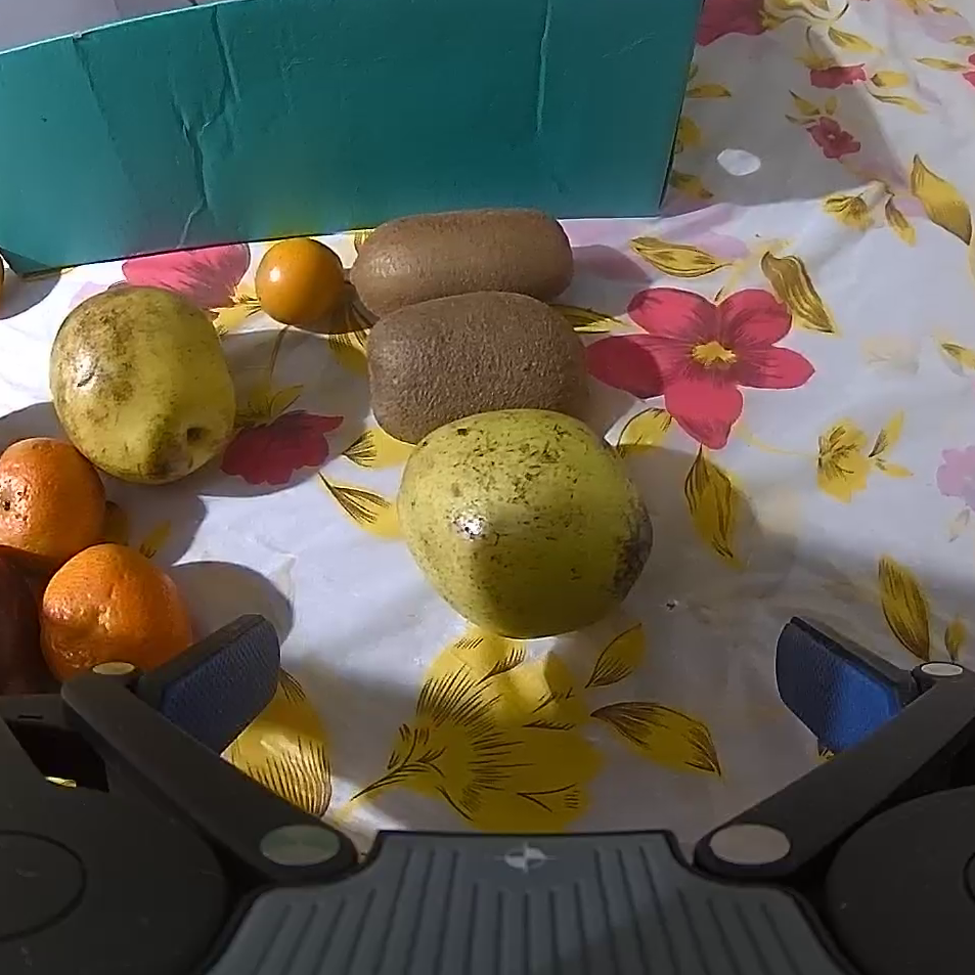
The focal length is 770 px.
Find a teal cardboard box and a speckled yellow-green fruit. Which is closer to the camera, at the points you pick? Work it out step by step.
Teal cardboard box: at (363, 29), depth ~ 20.3 cm
Speckled yellow-green fruit: at (523, 518), depth ~ 17.2 cm
Comparison: 17.2 < 20.3
Closer to the camera: speckled yellow-green fruit
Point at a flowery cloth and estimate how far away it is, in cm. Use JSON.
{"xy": [943, 370], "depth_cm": 26.7}
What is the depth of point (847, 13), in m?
0.406
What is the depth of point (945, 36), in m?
0.412
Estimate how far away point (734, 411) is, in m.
0.250
